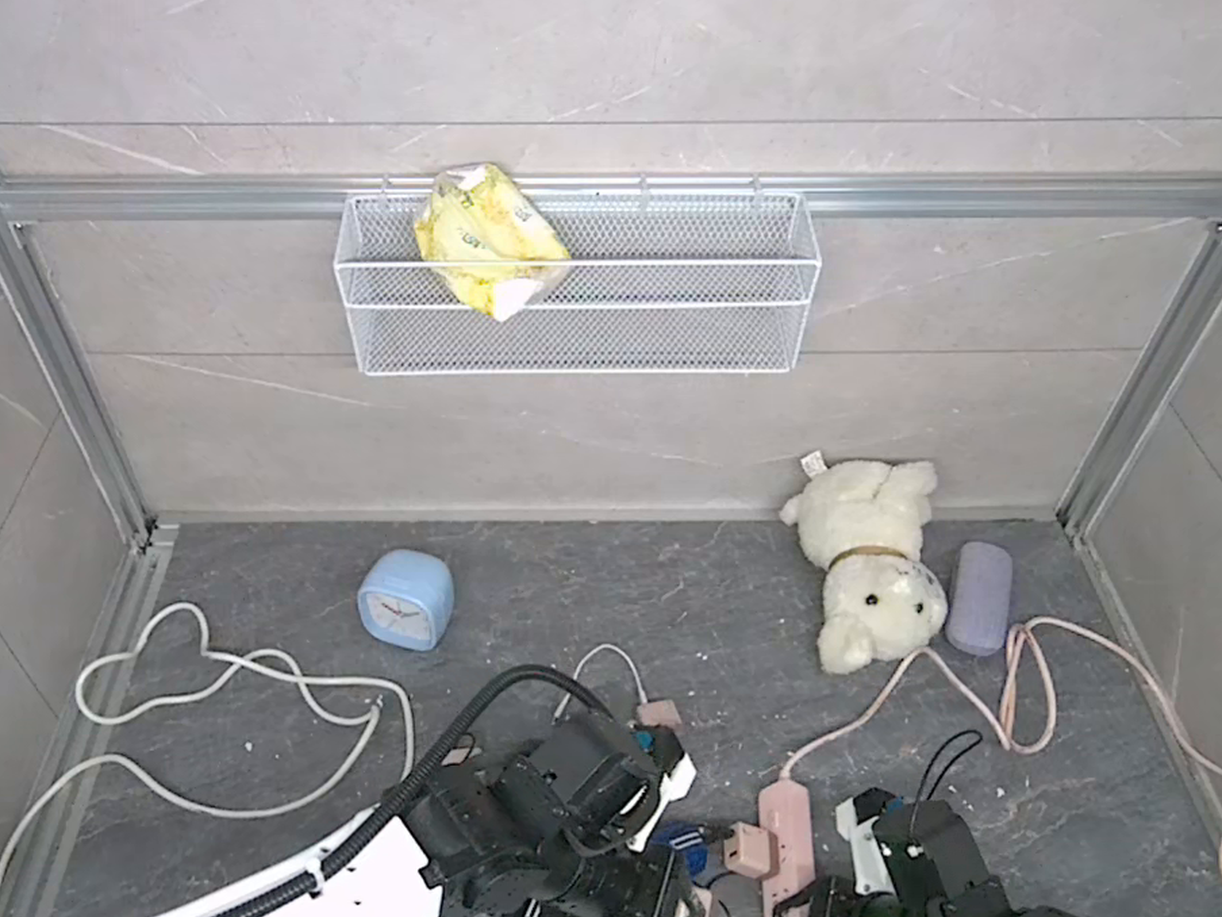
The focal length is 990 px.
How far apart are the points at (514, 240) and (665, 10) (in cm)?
22.2
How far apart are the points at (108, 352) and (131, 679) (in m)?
0.363
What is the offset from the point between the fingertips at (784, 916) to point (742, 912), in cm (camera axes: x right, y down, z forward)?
-3.2, 0.6, 3.1
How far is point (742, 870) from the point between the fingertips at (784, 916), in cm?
5.4
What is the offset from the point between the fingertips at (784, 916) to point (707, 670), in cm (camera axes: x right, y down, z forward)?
-3.7, -20.6, 20.9
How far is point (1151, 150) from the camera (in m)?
0.918
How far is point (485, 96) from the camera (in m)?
0.878
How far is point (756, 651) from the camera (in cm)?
110.7
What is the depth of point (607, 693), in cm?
106.7
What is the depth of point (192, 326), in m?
1.064
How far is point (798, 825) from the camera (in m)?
0.922
